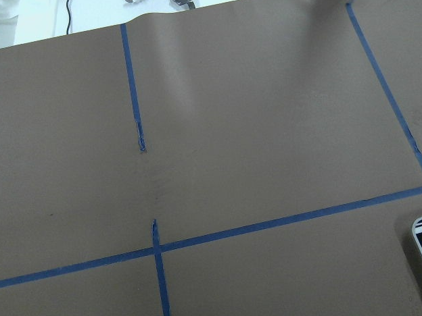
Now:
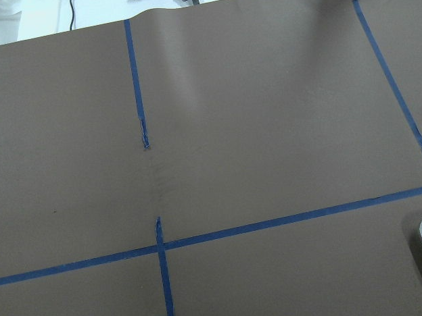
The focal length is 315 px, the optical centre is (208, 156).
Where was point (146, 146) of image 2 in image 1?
[142, 149]
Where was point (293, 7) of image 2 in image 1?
[287, 12]
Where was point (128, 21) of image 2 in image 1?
[124, 26]
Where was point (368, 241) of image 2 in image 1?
[362, 242]
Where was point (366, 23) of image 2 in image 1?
[359, 27]
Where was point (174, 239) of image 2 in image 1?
[170, 241]
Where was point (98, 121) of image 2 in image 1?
[94, 124]
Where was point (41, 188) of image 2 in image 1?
[38, 191]
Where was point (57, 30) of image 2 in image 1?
[53, 34]
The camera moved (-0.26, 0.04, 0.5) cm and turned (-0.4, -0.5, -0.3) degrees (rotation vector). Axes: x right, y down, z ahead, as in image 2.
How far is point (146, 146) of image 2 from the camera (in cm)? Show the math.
Same point in image 1: (142, 149)
Lens distortion: small
Corrected for the turn = (142, 149) rotated by (0.4, 0.5, 0.3) degrees = (145, 146)
Disparity in x = 145 - 146 = -1 px, too small to triangulate
Depth by eye ~ 48.4 cm
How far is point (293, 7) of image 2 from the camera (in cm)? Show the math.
Same point in image 1: (287, 12)
Lens distortion: small
Corrected for the turn = (287, 12) rotated by (0.4, 0.5, 0.3) degrees = (291, 9)
Disparity in x = 291 - 293 = -2 px, too small to triangulate
Depth by eye ~ 55.4 cm
